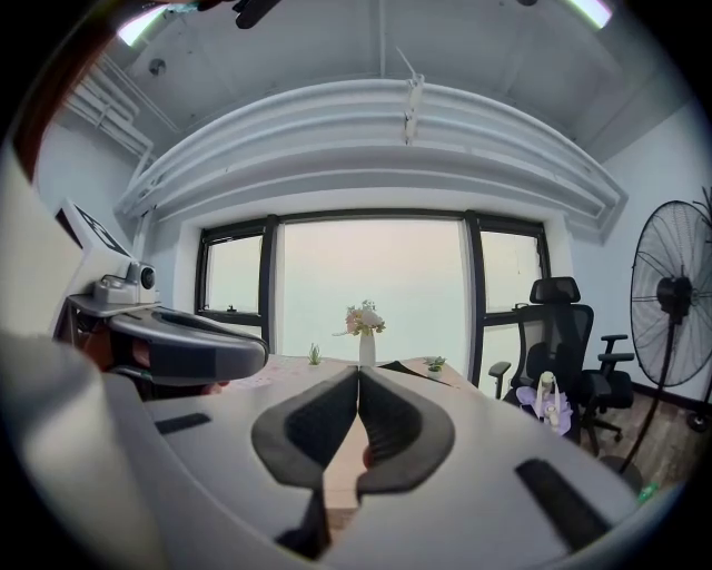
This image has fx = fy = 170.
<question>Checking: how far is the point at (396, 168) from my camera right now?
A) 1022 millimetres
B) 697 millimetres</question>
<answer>A</answer>
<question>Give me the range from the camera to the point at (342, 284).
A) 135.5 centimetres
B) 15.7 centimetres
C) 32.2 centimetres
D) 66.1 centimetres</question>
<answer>A</answer>
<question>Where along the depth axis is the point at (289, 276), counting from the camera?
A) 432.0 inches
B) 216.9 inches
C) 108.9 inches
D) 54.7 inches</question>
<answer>D</answer>
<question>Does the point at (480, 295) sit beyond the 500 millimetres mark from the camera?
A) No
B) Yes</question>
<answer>B</answer>
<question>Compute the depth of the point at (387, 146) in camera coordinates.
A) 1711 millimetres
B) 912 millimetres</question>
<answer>B</answer>
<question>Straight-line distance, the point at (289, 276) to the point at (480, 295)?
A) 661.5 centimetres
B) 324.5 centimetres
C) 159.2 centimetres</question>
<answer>C</answer>
